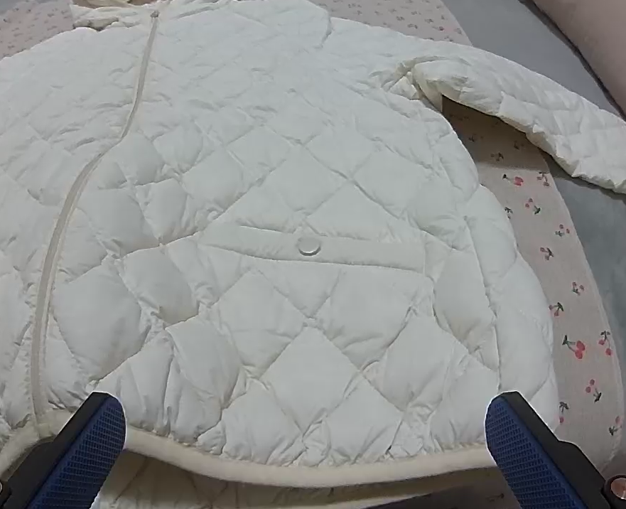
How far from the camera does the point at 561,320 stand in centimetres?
25.9

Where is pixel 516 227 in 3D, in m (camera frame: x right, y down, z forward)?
(0.152, -0.022, 0.307)

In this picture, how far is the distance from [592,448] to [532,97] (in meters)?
0.306

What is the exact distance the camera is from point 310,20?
0.417 meters

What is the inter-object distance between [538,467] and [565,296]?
0.232 meters

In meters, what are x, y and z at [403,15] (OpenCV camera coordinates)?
(0.129, -0.342, 0.558)

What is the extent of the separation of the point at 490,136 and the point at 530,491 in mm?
351

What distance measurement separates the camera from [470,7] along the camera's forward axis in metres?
0.633

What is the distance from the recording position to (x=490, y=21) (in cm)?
59.7

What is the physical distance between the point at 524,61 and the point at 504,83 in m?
0.231

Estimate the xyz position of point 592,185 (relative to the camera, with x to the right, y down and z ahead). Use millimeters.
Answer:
(262, -67, 351)

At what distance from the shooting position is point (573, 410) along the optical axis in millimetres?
222

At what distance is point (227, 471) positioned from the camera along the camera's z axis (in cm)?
14.7

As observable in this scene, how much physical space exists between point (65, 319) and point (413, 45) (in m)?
0.404

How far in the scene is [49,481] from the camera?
0.225 ft

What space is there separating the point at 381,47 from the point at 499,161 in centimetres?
16.0

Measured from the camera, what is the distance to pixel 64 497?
72 millimetres

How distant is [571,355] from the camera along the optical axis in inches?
9.59
